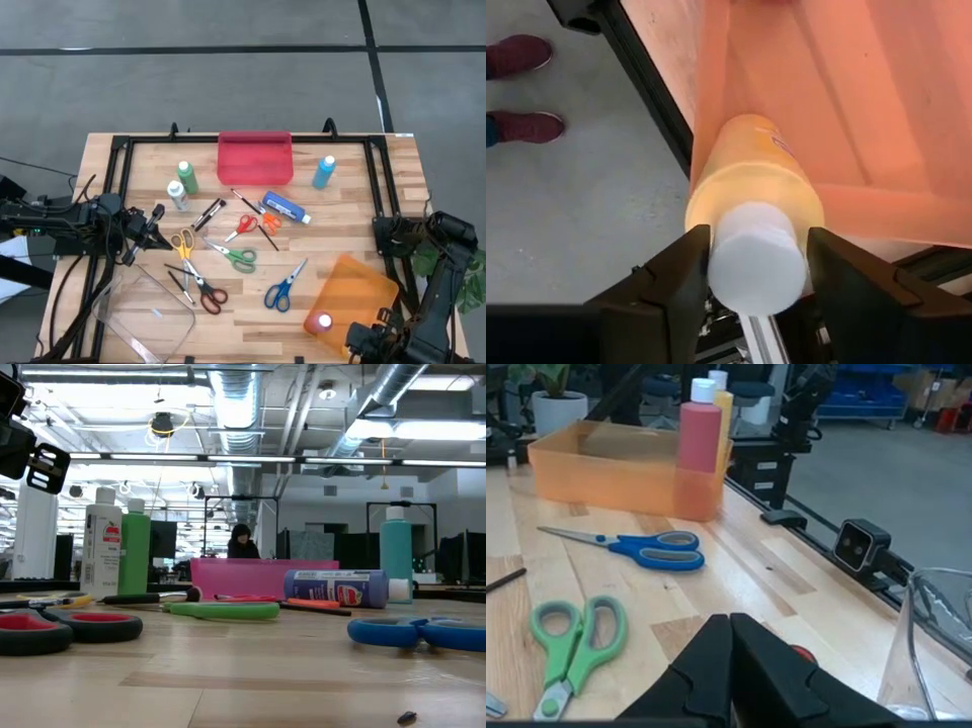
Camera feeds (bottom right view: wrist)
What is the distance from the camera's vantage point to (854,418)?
503.6 cm

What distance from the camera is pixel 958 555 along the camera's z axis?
2.441m

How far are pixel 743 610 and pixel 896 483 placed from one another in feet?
11.066

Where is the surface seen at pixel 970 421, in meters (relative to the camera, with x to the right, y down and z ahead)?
(2.742, -1.417, 5.074)

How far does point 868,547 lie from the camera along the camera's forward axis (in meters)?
0.446

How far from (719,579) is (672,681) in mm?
361

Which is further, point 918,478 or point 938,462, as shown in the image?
point 938,462

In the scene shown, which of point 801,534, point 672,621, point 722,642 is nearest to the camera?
point 722,642

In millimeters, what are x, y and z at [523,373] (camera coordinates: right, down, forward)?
(-327, -274, 650)

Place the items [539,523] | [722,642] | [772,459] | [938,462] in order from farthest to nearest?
[938,462] → [772,459] → [539,523] → [722,642]

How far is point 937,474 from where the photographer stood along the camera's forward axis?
3.807 metres

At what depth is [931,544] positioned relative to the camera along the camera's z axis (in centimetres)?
250.2

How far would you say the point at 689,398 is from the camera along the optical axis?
0.740 meters

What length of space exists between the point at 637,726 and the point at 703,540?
0.468 meters

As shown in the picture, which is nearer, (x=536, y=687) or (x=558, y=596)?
(x=536, y=687)

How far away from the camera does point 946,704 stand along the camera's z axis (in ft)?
1.051

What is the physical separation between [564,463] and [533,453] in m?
0.042

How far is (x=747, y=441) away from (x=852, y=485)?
2570 mm

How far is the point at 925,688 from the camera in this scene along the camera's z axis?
216mm

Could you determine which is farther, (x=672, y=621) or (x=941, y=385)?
(x=941, y=385)

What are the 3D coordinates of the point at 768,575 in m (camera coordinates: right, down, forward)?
(0.041, 0.032, 0.449)

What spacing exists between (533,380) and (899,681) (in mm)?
736

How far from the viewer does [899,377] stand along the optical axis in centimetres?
486.6
